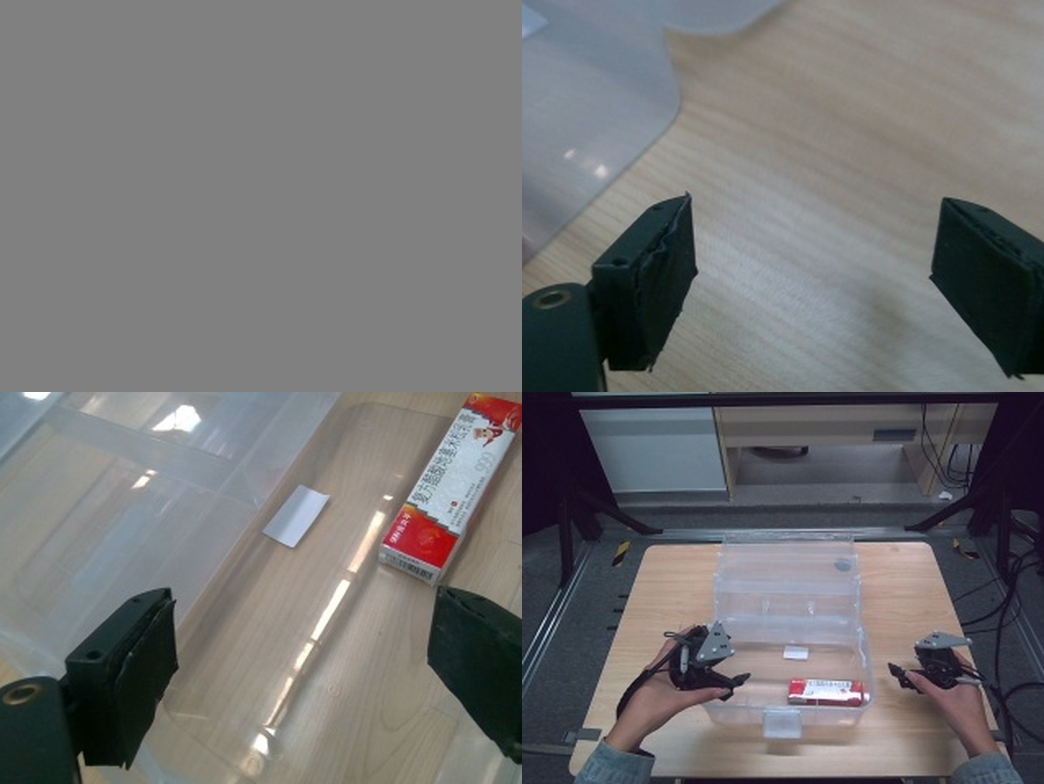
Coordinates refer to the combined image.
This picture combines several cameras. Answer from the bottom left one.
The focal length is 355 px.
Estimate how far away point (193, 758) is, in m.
0.224
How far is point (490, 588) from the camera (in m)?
0.221
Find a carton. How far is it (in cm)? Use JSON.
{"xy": [456, 486], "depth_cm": 22.7}
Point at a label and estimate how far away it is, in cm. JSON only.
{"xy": [295, 515], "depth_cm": 27.7}
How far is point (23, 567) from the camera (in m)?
0.327
